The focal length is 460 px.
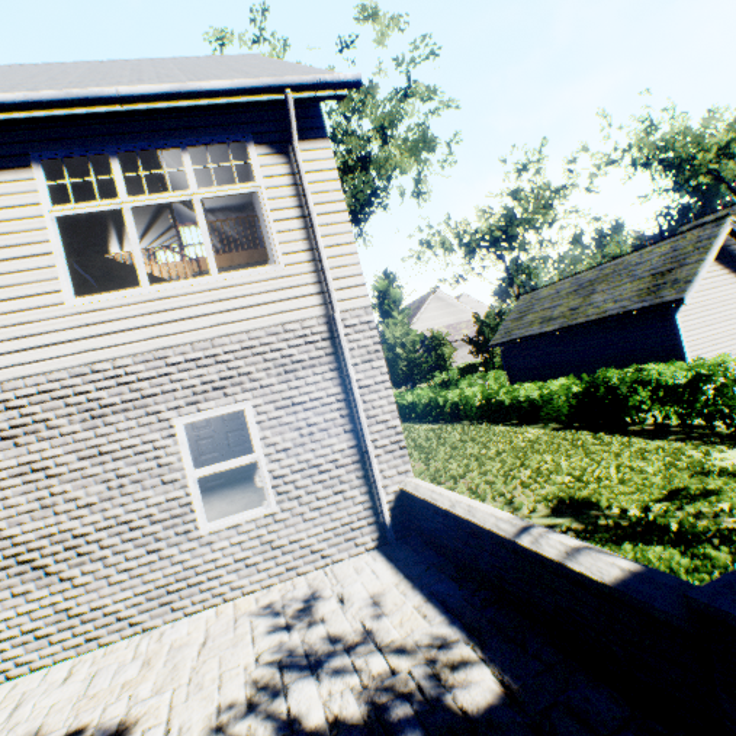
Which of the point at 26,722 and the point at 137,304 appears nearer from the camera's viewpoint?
the point at 26,722

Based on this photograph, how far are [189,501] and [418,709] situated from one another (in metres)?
3.93

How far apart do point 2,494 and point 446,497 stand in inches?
214

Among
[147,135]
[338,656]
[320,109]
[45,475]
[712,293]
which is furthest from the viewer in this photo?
[712,293]

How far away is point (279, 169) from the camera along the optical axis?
6.89 metres

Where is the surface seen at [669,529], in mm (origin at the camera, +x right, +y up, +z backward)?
(3522, -1887, -5514)

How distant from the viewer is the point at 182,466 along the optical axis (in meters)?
6.16

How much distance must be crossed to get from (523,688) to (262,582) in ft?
12.9

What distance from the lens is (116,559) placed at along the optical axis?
5850 mm

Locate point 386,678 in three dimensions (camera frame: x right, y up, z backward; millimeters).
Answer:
(153, -2611, -3894)

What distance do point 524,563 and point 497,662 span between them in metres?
0.82

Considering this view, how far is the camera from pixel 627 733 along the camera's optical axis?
9.42ft

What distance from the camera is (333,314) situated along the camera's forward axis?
682cm

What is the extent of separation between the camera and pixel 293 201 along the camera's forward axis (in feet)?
22.7

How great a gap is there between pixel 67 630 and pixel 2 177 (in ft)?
18.9

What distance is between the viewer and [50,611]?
5.60 metres

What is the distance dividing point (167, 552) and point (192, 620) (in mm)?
911

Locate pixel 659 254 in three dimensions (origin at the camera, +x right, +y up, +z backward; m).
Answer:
(10.73, 4.17, -17.42)

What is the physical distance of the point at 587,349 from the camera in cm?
1925

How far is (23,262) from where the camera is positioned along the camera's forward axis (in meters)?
5.83

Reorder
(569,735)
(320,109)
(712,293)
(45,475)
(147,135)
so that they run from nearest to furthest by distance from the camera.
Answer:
(569,735) < (45,475) < (147,135) < (320,109) < (712,293)
